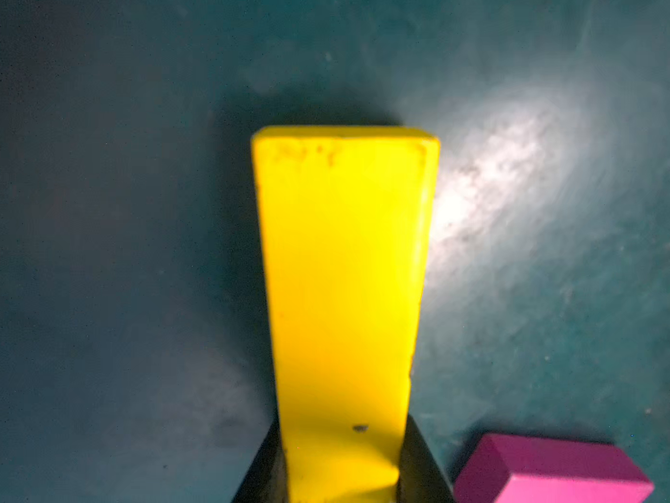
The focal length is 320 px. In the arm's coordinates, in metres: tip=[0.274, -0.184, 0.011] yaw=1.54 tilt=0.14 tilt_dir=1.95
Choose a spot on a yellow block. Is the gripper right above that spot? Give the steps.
Yellow block: at (343, 182)
Going straight down, the gripper lands at: (340, 417)
Error right in the picture ≈ -0.002 m
Error up in the picture ≈ 0.071 m
Picture right, in the arm's axes = (cos(yaw), sin(yaw)) = (cos(1.54), sin(1.54)) = (0.031, 1.000)
Picture up, in the arm's axes = (-sin(yaw), cos(yaw)) = (-1.000, 0.031)
Move = error right · picture right + error up · picture up = -0.002 · (0.031, 1.000) + 0.071 · (-1.000, 0.031) = (-0.071, 0.000) m
Goal = tip + move = (0.274, -0.184) + (-0.071, 0.000) = (0.203, -0.184) m
Distance to move = √((-0.071)² + 0.000²) = 0.071 m
Lined up (within 0.02 m)? 0.071 ≥ 0.02, so no
